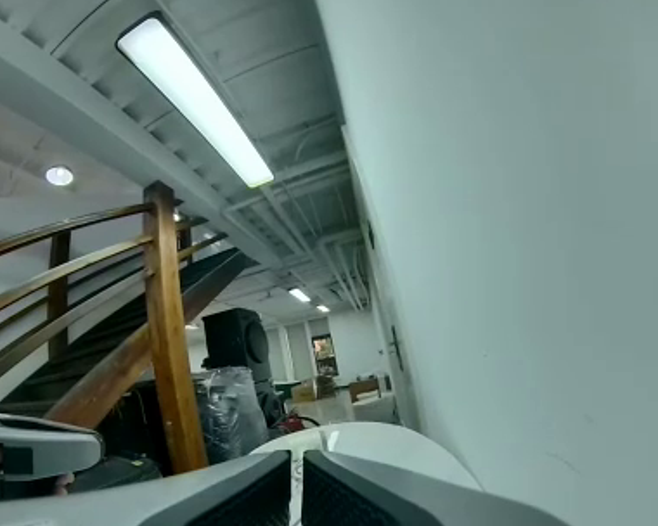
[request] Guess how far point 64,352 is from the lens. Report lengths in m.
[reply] 1.40 m
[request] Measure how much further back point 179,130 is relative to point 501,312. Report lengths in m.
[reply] 1.21 m
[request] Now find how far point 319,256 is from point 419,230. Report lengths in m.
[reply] 2.66 m
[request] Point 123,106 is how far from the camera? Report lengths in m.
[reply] 1.17 m
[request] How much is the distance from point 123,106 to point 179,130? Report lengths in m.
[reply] 0.37 m
